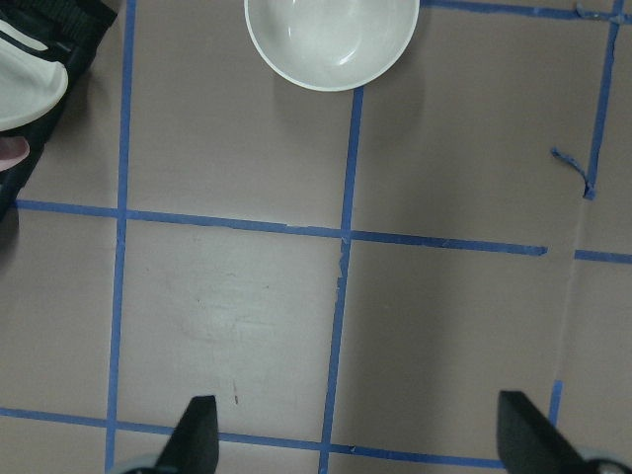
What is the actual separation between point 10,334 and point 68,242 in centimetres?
12.7

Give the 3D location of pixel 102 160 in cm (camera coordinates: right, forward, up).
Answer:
(-22.7, 47.2, 7.7)

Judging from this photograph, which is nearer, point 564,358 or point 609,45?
point 609,45

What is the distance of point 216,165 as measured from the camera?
0.470 m

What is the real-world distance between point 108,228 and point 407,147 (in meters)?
0.320

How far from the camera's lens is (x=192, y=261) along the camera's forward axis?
0.486m

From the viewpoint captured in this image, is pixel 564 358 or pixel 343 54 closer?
pixel 343 54

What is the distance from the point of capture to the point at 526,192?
466mm

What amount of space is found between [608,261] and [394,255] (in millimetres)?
222

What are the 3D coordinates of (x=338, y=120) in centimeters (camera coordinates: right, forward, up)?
(1.4, 45.9, 11.4)

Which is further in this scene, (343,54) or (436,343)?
(436,343)

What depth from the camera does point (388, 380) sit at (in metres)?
0.501

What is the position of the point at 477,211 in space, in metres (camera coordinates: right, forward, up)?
(0.156, 0.471, 0.024)

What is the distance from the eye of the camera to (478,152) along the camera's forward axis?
0.460 metres

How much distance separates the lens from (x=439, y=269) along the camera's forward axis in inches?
18.92

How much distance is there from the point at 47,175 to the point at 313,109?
282 mm

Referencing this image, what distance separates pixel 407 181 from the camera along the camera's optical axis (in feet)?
1.532

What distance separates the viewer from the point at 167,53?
1.481 ft

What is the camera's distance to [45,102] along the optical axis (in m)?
0.398

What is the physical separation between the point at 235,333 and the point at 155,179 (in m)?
0.182

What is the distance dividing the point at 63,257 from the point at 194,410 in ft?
1.422
